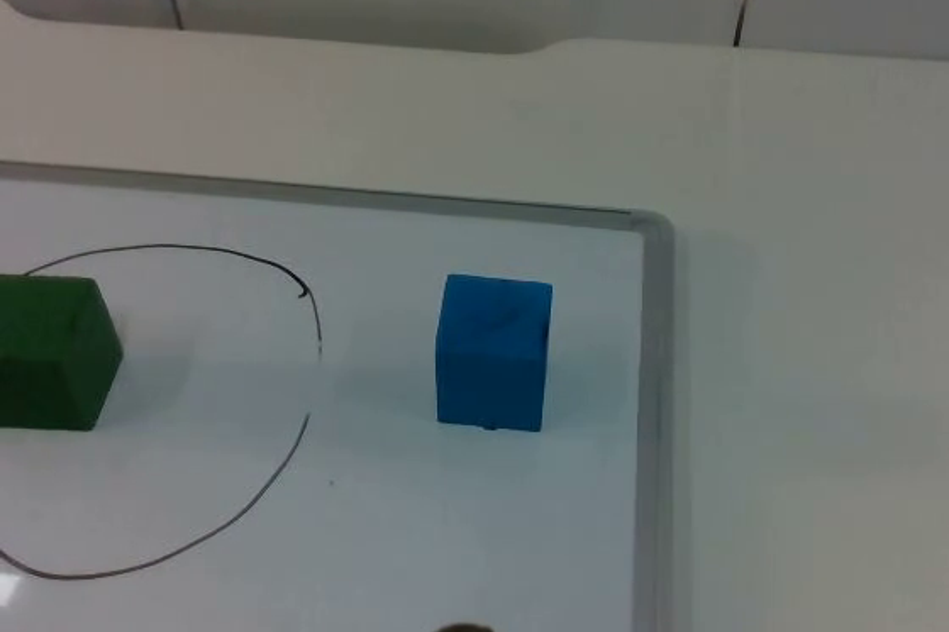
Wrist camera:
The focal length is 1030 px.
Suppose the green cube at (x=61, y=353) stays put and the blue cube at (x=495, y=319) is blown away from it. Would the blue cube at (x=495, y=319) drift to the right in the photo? yes
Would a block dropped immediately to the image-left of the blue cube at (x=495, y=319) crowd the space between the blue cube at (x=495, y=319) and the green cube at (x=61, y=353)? yes
